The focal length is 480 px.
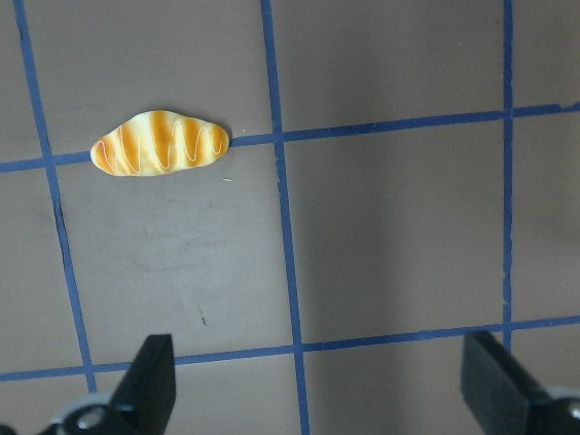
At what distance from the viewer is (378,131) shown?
1.596ft

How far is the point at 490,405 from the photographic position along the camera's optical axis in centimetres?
12.6

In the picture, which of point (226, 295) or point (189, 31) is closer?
point (189, 31)

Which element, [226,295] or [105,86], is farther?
[226,295]

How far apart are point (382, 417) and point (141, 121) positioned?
0.414m

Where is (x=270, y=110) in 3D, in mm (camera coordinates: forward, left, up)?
(479, 19, 106)

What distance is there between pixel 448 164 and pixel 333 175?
11.8cm

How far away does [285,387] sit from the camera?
0.538m

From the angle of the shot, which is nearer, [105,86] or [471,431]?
[105,86]

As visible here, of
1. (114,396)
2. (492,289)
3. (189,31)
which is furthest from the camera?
(492,289)

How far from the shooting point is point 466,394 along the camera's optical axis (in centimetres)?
14.3

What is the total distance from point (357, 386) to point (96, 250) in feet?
1.056

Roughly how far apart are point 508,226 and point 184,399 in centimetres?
40.1

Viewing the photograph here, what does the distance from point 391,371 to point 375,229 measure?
165 millimetres

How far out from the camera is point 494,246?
51.4cm

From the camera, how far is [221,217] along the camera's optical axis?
498 mm

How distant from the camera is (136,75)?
467 millimetres

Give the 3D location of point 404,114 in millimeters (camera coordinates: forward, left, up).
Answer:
(484, -114, 103)

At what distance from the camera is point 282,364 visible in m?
0.533

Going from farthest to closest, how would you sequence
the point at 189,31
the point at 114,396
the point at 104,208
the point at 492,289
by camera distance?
the point at 492,289
the point at 104,208
the point at 189,31
the point at 114,396

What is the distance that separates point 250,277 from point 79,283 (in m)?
0.181

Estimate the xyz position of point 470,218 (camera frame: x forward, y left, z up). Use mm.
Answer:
(507, -189, -1)

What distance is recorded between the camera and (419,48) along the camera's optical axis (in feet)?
1.549
